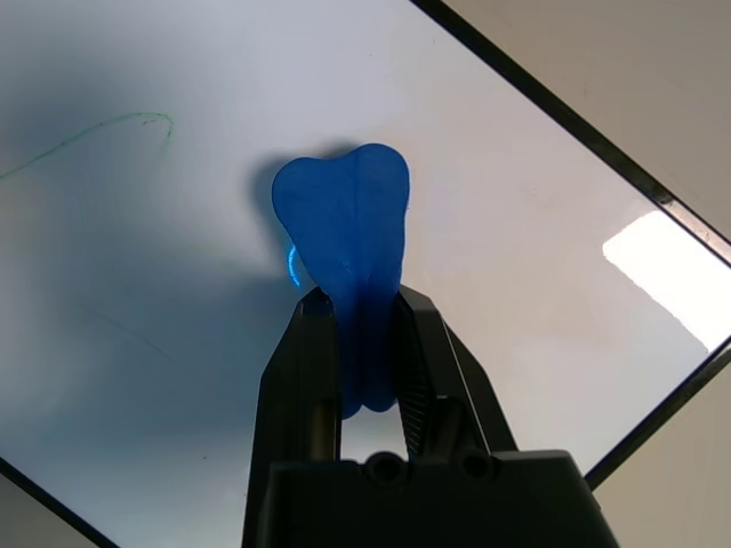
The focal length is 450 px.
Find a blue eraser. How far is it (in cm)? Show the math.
Location: (350, 233)
Opposite edges: (334, 156), (386, 410)
Apparent size = sqrt((386 - 334)**2 + (410 - 156)**2) = 259 px
Physical size ~ 7.3 cm
Depth = focal length * physical size / apparent size = 450 * 7.3 / 259 = 12.7 cm
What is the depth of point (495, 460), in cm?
7.0
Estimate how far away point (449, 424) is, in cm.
8.5
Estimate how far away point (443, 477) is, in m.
0.065
